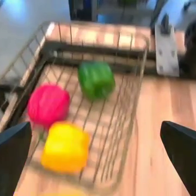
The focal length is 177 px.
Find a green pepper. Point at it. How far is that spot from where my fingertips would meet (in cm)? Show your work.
Where the fingertips would meet: pixel (96, 130), depth ≈ 11.0 cm
Green pepper: pixel (96, 79), depth ≈ 35.0 cm
Ahead = object depth - fingertip depth = 35.0 - 11.0 = 24.0 cm
Right of the fingertips ≈ 2.2 cm
Down from the fingertips ≈ -5.9 cm
Distance = sqrt(ahead^2 + right^2 + down^2) = sqrt(24.0^2 + 2.2^2 + (-5.9)^2) = 24.8 cm
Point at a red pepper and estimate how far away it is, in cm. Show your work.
Pixel: (48, 104)
Edge pixels: (39, 124), (59, 85)
Size in pixels = sqrt((59 - 39)^2 + (124 - 85)^2) = 44 px
Physical size ≈ 8.2 cm
Depth = focal length * physical size / size in pixels = 177 * 8.2 / 44 = 33.0 cm
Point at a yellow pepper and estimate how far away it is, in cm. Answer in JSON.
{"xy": [65, 146], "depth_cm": 27.0}
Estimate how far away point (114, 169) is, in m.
0.317
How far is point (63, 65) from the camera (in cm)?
46.3
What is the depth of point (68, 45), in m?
0.475
